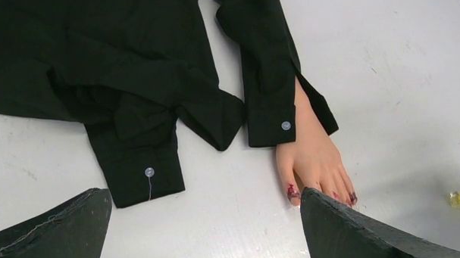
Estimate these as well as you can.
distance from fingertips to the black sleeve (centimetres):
40.4
